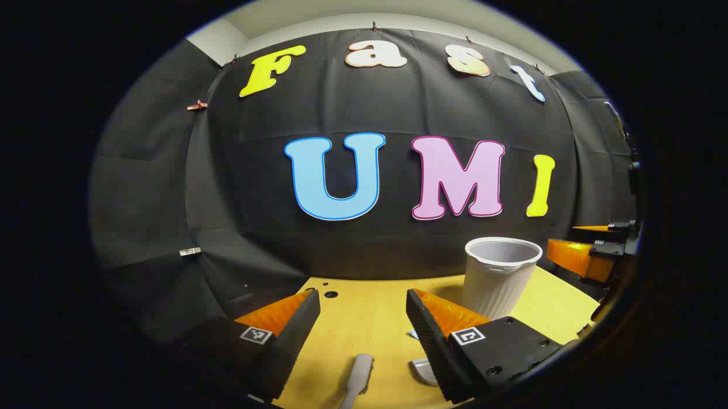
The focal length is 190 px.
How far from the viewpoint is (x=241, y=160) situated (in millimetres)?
578

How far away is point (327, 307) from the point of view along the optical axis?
1.763 feet

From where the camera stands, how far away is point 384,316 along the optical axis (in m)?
0.48

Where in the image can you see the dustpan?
(421, 372)

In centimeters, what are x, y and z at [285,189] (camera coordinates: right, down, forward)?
(-27.2, -5.9, 60.5)

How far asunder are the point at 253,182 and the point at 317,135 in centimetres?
30.7

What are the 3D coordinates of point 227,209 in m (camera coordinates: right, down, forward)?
(-0.537, 0.019, 0.587)

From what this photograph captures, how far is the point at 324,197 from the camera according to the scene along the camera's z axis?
1.988ft

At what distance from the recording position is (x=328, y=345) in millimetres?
343

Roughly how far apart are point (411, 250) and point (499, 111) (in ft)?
2.42

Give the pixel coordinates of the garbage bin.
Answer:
(500, 277)

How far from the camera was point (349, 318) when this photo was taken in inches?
18.65

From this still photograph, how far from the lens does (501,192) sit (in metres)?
0.57

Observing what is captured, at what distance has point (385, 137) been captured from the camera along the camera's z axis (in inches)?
22.34

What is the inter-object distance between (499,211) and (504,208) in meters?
0.03

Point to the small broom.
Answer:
[357,381]

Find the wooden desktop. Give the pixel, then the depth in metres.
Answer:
(370,312), 0.506 metres

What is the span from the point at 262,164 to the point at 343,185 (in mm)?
312
